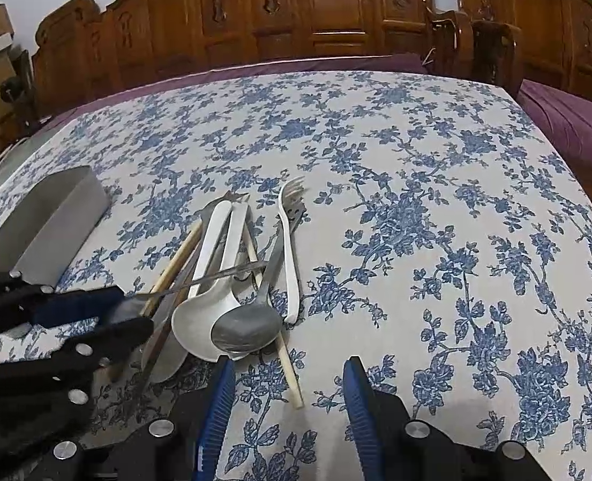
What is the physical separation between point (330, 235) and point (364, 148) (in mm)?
148

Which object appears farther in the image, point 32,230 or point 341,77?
point 341,77

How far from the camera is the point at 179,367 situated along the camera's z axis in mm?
184

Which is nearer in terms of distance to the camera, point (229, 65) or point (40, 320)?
point (40, 320)

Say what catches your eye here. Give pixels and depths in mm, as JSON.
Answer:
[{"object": "white plastic fork", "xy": [290, 245], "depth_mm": 257}, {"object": "container", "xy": [50, 229], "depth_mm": 265}]

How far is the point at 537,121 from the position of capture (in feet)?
1.973

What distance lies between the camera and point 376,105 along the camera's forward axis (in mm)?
450

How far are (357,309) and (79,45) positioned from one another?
1.925 m

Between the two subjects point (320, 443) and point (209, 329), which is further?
point (209, 329)

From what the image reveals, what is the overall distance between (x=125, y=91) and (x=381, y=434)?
1676 millimetres

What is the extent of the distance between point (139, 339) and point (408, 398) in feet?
0.503

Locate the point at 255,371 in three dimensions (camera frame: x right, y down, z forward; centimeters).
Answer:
(-2.5, 8.0, 19.0)

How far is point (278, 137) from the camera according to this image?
0.403 meters

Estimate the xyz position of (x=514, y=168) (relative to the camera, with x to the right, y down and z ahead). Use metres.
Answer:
(0.250, -0.092, 0.315)

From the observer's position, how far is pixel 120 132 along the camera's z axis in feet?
1.799

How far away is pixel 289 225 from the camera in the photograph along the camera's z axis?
279 millimetres

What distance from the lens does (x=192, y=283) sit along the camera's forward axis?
0.760 feet

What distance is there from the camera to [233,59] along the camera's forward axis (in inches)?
47.03
